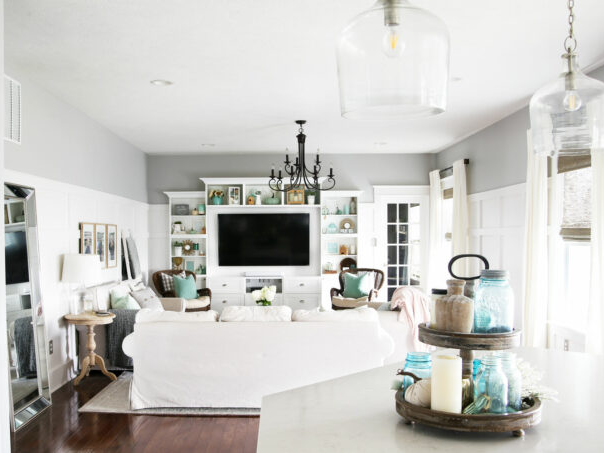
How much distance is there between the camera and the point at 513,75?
4.37 m

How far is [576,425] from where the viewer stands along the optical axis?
144 centimetres

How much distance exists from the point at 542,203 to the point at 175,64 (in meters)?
3.47

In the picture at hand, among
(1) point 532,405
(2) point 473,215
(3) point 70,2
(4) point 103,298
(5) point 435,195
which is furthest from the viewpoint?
(5) point 435,195

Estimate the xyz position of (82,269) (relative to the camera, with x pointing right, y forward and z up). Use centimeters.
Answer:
(-204, 481, -40)

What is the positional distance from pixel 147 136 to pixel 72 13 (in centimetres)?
392

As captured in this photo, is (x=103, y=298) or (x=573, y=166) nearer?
(x=573, y=166)

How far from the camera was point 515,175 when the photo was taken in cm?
567

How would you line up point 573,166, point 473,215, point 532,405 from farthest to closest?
point 473,215, point 573,166, point 532,405

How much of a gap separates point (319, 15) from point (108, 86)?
228cm

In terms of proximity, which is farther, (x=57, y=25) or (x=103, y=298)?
(x=103, y=298)

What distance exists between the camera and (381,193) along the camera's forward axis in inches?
342

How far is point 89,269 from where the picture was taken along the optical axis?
15.9 ft

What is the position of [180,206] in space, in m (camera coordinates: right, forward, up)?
(-1.99, 8.54, 0.33)

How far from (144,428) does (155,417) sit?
0.22m

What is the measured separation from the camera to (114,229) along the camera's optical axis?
6.54 meters

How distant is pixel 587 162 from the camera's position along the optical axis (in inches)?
174

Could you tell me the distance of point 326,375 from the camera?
4.08 metres

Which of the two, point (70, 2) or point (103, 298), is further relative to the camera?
point (103, 298)

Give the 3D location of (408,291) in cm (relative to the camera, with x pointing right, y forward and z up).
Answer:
(94, 464, -57)

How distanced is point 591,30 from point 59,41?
3.50 m

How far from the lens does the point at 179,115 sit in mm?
5699

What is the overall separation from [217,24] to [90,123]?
3100mm
